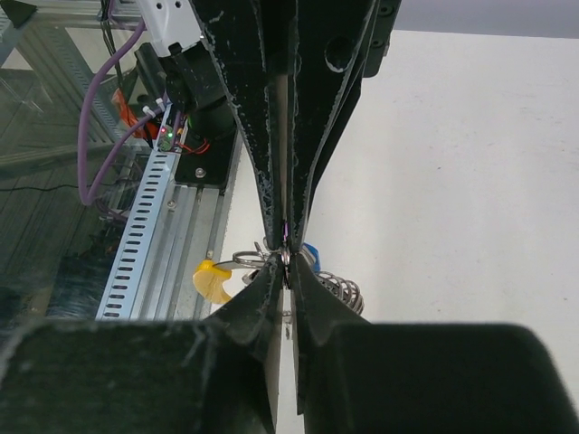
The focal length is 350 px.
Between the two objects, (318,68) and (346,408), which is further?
(318,68)

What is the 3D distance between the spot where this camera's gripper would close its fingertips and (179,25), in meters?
0.320

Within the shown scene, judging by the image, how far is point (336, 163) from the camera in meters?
0.480

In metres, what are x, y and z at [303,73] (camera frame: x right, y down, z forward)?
(0.004, -0.041, 0.099)

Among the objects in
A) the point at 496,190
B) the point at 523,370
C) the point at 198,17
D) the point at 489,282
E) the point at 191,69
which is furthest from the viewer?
the point at 496,190

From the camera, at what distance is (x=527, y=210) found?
0.444 metres

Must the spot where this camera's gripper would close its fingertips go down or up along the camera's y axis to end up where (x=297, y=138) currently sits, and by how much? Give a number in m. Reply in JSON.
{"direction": "up", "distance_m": 0.043}

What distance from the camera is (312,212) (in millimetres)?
446

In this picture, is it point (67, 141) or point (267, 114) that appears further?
point (67, 141)

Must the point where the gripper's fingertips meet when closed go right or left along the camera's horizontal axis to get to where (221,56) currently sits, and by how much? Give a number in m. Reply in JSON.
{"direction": "left", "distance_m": 0.018}

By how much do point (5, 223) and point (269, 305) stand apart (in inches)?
34.36

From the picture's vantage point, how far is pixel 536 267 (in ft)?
1.343

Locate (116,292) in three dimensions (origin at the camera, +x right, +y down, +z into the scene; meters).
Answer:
(-0.201, 0.084, 0.402)

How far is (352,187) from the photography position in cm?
46.2

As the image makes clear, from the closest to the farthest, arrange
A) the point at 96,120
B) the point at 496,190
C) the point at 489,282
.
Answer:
the point at 489,282 → the point at 496,190 → the point at 96,120

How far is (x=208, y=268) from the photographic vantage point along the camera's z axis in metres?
0.179

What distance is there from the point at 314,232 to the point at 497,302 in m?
0.220

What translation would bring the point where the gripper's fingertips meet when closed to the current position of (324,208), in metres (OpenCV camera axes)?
(0.044, -0.032, 0.298)

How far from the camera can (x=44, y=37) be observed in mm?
688

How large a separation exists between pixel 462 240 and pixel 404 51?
1.127ft

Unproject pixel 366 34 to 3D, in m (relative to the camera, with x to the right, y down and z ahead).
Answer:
(0.025, -0.060, 0.113)

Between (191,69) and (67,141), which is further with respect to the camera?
(67,141)

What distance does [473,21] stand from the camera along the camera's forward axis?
0.637m

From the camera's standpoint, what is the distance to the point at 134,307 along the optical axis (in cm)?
39.5

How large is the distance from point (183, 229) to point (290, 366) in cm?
20.8

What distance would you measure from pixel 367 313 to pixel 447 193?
195 mm

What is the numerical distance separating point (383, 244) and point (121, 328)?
0.412 m
